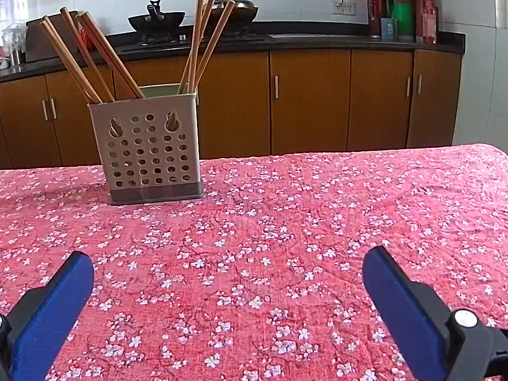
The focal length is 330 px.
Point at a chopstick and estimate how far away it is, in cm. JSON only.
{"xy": [85, 17], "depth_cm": 28.4}
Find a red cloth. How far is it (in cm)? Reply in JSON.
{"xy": [230, 359], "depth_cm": 20.6}
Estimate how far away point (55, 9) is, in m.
1.838
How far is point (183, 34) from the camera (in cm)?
166.3
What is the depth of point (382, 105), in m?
1.589
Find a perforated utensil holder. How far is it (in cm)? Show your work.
Location: (146, 138)
Endpoints: (98, 148), (197, 140)
Span in pixels = √((197 - 98)² + (148 - 140)²) = 99 px
Real span ≈ 12.8 cm
Depth = focal length × real span / span in pixels = 330 × 12.8 / 99 = 42.7 cm
